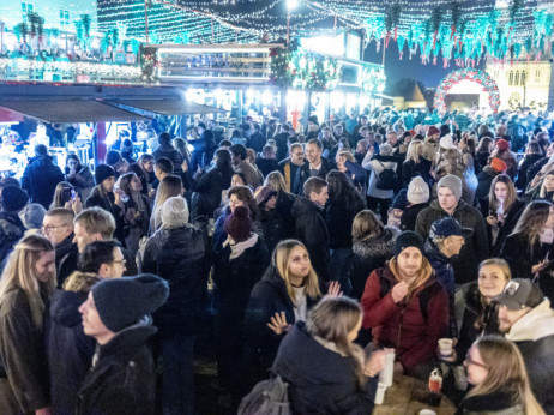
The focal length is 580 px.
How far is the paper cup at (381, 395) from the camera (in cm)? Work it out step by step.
Edges: (382, 382), (378, 405)
Real span ~ 13.6 cm
Span in the image = sqrt((382 - 378)**2 + (405 - 382)**2) = 23 px
Distance from the camera = focal length * real span / span in the image = 580 * 13.6 / 23 = 343.0 cm
